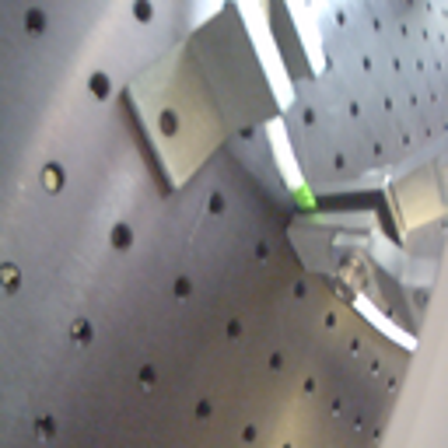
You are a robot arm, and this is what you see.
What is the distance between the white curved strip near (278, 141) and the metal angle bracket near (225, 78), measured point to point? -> 0.026 metres.
